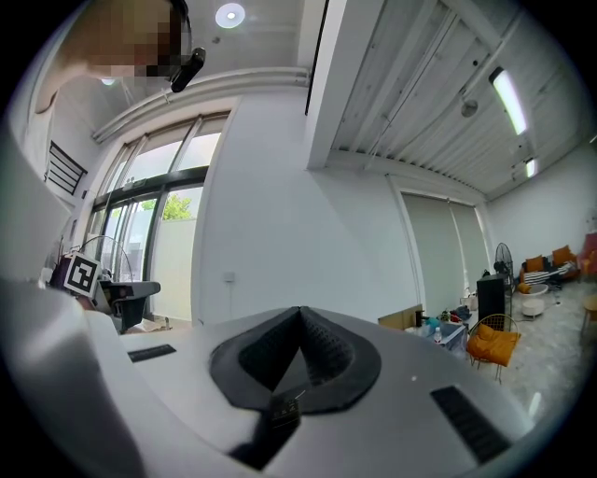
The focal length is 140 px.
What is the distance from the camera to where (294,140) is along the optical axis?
5.528 ft

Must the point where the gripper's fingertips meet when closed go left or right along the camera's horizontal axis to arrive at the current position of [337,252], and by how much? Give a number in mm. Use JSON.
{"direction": "right", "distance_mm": 357}

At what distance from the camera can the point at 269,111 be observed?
6.124ft

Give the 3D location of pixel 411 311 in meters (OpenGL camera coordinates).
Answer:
(1.208, -0.803, -1.187)

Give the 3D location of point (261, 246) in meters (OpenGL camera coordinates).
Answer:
(-0.349, -0.087, -1.245)

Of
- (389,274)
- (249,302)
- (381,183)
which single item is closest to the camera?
(249,302)

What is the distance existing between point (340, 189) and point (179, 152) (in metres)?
2.783

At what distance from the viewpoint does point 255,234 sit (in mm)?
1269

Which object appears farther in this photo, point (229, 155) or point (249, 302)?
point (229, 155)

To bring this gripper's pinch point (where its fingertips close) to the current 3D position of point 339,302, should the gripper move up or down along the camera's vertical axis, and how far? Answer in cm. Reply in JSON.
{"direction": "down", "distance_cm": 53.0}

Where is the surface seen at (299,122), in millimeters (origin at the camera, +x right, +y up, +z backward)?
(-6, 1771, -1830)

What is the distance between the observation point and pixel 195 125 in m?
2.074

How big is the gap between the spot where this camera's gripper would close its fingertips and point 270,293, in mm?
1149

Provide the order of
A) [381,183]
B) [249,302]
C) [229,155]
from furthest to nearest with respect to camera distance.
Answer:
[381,183], [229,155], [249,302]

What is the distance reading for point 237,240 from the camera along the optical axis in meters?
1.237

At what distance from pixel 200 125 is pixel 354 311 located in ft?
13.765

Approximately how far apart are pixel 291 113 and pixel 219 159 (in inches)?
56.76

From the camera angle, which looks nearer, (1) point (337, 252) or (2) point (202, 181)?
(1) point (337, 252)

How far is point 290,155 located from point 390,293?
6.337 ft

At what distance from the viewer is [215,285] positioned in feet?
3.621

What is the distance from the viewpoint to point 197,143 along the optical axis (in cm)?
200.3

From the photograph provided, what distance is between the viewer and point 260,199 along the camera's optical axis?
137.5cm

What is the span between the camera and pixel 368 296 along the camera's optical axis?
1223 mm

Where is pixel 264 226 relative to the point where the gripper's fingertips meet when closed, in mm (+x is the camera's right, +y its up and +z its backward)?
(-330, 156, -1194)

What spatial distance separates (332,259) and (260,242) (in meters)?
0.679

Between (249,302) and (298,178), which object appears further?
(298,178)

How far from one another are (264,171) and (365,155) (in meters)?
1.309
